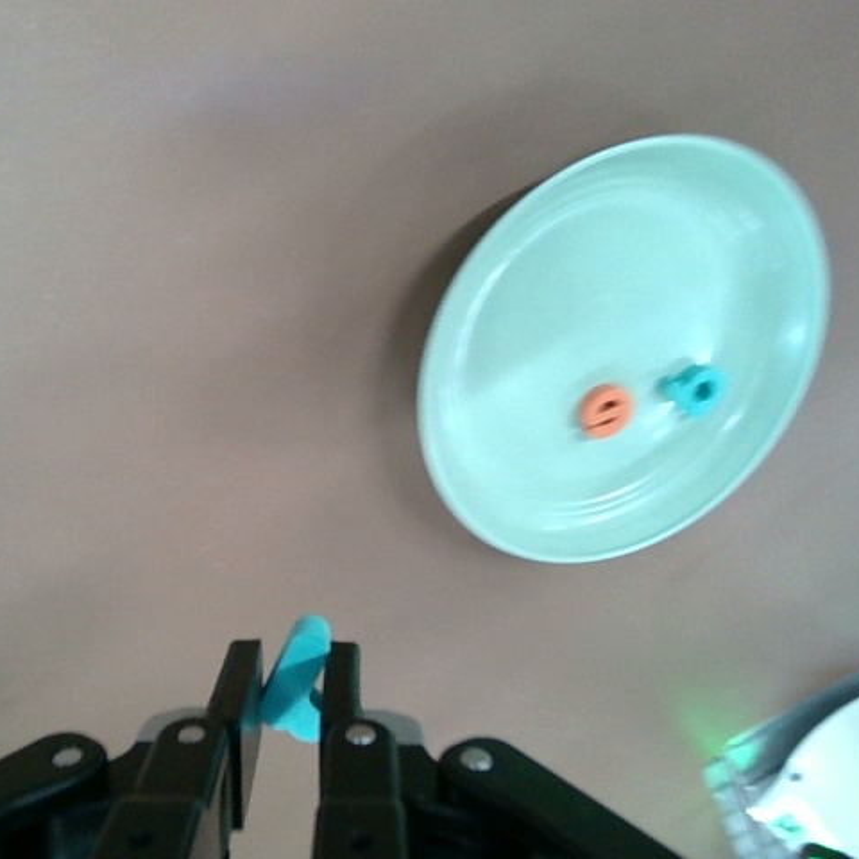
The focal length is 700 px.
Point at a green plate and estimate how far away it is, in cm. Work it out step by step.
Position in the image: (666, 255)
Opposite edges: (456, 515), (790, 181)
Size in the image = √((790 - 456)² + (515 - 181)²) = 472 px
Actual size ≈ 19.7 cm
Depth = focal length · actual size / size in the image = 700 · 19.7 / 472 = 29.2 cm
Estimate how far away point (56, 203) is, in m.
0.252
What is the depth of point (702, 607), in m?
0.429
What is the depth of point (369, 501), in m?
0.339
